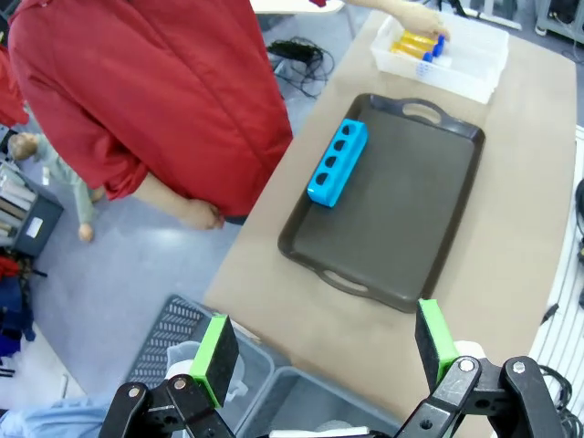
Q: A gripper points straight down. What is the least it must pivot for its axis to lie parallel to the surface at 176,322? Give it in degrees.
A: 3
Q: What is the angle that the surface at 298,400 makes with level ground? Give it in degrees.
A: 1
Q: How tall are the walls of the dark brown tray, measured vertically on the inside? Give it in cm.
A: 2.4
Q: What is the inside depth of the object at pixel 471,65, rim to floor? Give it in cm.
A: 7.0
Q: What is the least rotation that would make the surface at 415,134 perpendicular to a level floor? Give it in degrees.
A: 88
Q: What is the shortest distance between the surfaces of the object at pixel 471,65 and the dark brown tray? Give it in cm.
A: 4.4
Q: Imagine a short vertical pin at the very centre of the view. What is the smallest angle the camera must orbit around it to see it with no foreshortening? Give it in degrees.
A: 64
